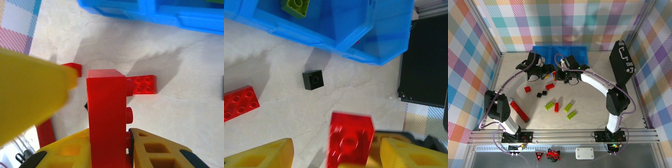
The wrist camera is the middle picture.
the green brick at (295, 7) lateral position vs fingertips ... left 6 cm
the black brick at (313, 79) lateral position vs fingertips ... left 4 cm
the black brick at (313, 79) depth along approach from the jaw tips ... 18 cm
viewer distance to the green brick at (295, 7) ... 21 cm
